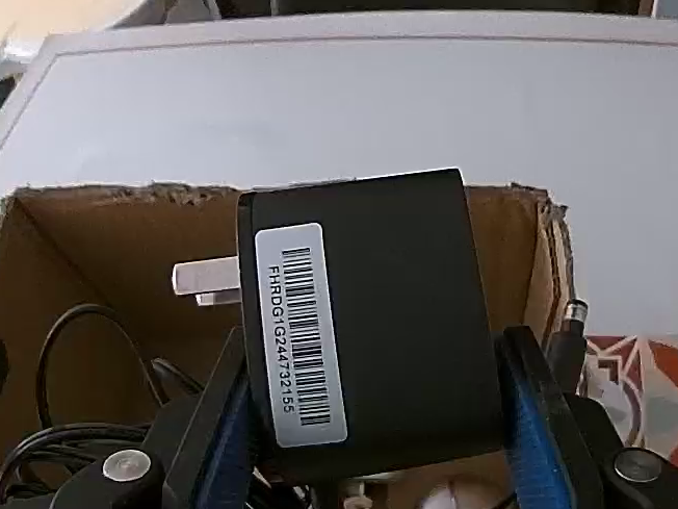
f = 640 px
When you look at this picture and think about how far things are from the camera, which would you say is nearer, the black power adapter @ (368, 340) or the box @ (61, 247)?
The black power adapter.

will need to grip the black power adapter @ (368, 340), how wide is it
4.0 centimeters.

